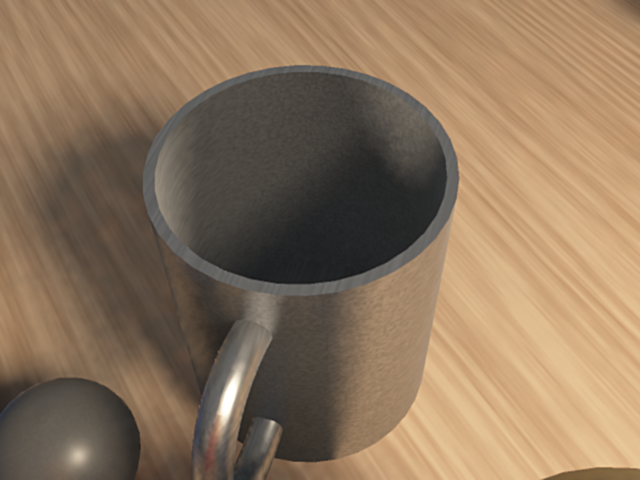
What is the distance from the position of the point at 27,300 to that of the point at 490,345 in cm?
16.9

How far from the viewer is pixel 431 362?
264 millimetres

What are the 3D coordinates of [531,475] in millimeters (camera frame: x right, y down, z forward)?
(66, 74, 239)

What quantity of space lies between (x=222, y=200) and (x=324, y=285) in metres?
0.082

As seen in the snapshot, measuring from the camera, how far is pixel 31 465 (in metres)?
0.202

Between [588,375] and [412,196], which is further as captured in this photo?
[588,375]

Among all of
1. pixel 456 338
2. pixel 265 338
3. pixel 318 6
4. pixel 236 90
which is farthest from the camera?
pixel 318 6

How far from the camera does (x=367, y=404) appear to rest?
0.721 ft

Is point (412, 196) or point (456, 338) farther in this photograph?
point (456, 338)

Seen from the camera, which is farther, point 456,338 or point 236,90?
point 456,338

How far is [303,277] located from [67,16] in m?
0.209

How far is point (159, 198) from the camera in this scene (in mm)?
196

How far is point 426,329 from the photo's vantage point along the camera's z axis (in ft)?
0.716

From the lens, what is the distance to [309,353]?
18.9 centimetres

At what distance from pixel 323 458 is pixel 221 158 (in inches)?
3.90

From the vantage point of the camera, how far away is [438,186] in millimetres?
206

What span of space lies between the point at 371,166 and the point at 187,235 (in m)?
0.060

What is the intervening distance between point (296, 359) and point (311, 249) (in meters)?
0.094

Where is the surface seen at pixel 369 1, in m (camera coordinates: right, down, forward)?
(0.026, -0.124, 0.396)

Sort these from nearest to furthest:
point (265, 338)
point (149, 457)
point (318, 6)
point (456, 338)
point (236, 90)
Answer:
point (265, 338) < point (236, 90) < point (149, 457) < point (456, 338) < point (318, 6)

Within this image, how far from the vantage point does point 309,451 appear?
0.236 meters

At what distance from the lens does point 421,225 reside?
9.06 inches

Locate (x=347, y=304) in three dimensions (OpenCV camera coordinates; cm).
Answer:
(0.6, 1.5, 17.5)
